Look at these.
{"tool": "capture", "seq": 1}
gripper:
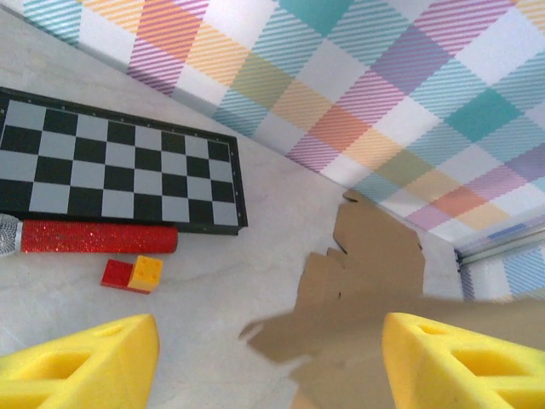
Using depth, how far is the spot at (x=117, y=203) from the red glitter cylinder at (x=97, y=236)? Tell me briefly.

~5.3 cm

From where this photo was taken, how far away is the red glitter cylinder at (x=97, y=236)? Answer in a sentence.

The camera is 42.6 cm from the red glitter cylinder at (x=97, y=236).

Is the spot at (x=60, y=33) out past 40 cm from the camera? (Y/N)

Y

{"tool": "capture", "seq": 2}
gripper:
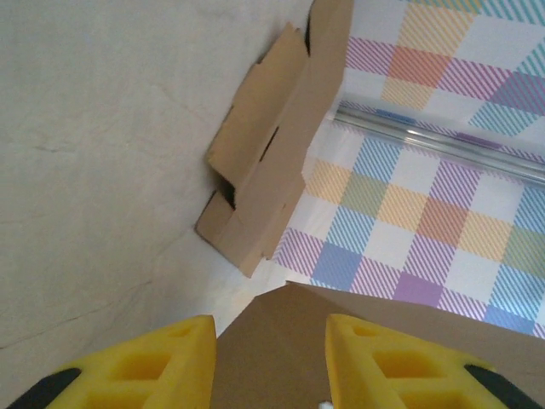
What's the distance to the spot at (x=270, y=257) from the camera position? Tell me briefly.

Somewhere near 51.8 cm.

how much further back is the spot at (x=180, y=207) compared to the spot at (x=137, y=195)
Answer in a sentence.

That's about 4.8 cm.

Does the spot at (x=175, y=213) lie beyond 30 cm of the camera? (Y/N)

N

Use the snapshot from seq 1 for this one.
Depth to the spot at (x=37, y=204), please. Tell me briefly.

Maybe 40.5 cm.

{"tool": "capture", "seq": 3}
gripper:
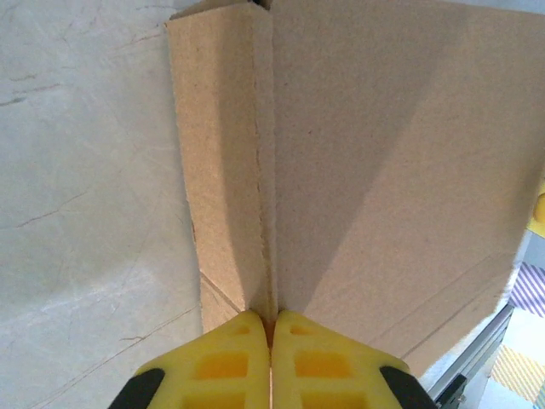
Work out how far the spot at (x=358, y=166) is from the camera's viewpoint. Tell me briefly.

Around 10.9 cm.

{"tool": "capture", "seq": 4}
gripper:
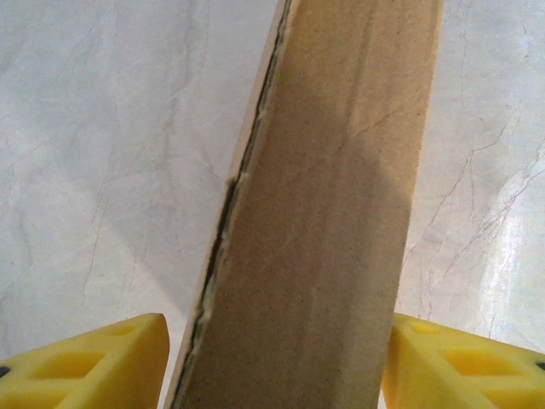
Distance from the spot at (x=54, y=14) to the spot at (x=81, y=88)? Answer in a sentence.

They're about 7.8 cm apart.

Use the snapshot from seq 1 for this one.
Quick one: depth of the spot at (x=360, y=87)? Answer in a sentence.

The camera is 57.0 cm from the spot at (x=360, y=87).

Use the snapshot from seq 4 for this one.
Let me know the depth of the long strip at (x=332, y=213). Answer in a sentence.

Its depth is about 7.3 cm.

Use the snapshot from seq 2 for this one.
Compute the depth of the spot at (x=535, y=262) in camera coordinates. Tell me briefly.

68.0 cm, roughly.

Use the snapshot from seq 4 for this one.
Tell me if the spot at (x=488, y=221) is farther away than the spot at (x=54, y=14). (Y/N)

N

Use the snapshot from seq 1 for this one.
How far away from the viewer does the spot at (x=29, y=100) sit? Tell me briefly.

45.6 cm or so.

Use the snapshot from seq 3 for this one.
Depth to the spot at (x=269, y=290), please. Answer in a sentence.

The depth is 8.7 cm.

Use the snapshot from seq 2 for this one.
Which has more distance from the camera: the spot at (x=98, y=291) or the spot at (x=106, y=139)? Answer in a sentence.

The spot at (x=98, y=291) is farther.

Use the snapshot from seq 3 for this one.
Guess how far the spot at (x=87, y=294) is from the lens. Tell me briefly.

Roughly 9.6 cm from the viewpoint.

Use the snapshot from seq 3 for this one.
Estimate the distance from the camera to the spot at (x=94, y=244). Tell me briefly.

Looks like 9.3 cm.

